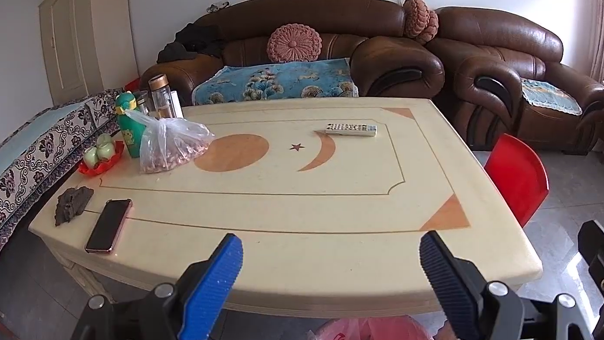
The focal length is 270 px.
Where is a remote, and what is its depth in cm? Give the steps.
Pixel: (351, 129)
Edges: (325, 128), (376, 130)
Apparent size = sqrt((376 - 325)^2 + (130 - 128)^2) = 51 px
True size ≈ 14.3 cm
Depth = focal length * true size / apparent size = 270 * 14.3 / 51 = 75.7 cm
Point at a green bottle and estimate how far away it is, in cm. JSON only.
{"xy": [132, 129], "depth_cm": 62.3}
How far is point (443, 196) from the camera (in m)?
0.515
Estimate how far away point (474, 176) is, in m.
0.567
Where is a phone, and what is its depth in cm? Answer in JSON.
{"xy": [107, 227], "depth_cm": 41.1}
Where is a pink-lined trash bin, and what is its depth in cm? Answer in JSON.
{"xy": [402, 339], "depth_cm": 50.5}
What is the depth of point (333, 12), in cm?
172.8
